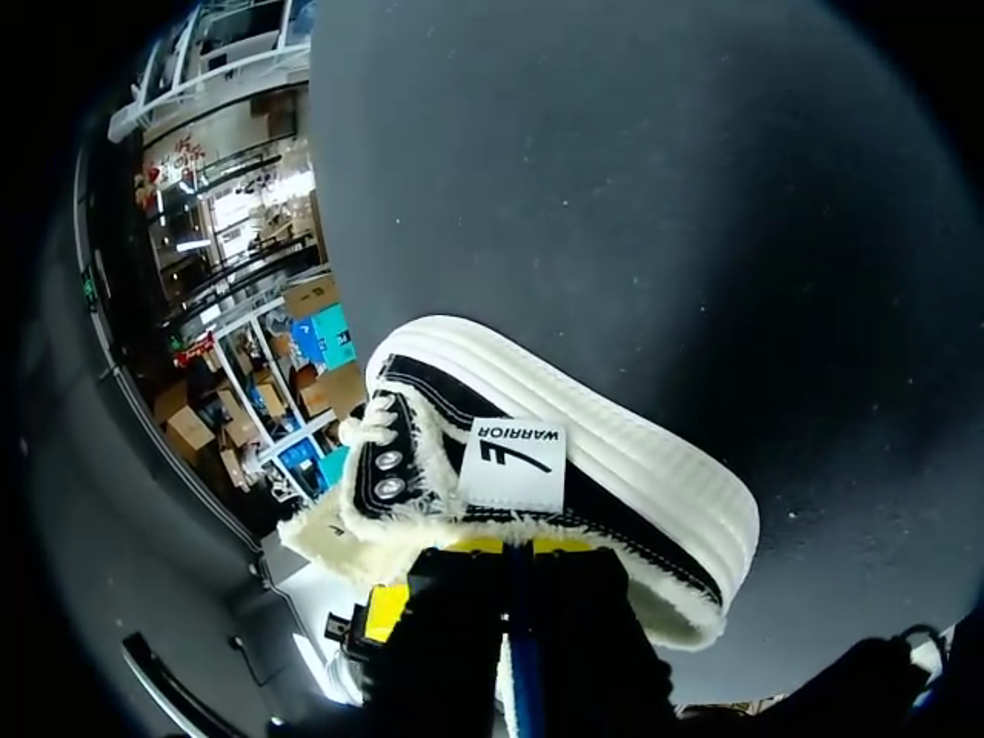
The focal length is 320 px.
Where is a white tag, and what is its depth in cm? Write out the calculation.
Location: (508, 463)
Opposite edges: (463, 461), (564, 469)
Span in the image = √((564 − 463)² + (469 − 461)²) = 101 px
Physical span ≈ 3.5 cm
Distance from the camera = focal length × physical span / span in the image = 320 × 3.5 / 101 = 11.1 cm
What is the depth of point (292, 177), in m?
2.720
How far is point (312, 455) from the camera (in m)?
2.537
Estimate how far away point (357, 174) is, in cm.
20.1
